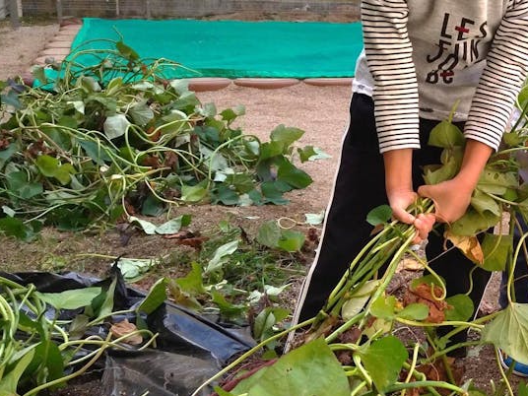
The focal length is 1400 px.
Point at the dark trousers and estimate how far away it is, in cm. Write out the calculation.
Location: (365, 198)
Edge pixels: (353, 96), (447, 295)
Apparent size = √((447 - 353)² + (295 - 96)²) = 220 px
Real size ≈ 45.0 cm
Depth = focal length × real size / apparent size = 1400 × 45.0 / 220 = 286.4 cm
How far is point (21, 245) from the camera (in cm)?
358.4
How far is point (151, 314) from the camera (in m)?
2.82
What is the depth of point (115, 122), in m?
3.94
